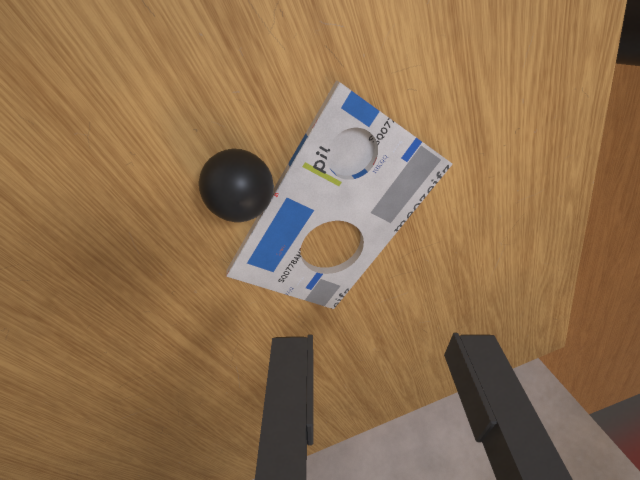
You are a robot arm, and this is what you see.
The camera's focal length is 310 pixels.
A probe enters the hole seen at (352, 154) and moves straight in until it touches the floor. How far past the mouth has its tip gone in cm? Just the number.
0.7

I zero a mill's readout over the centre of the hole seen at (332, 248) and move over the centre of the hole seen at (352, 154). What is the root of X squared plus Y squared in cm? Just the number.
7.5

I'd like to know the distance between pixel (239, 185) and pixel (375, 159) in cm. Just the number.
9.5

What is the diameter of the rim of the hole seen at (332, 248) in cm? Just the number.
5.1

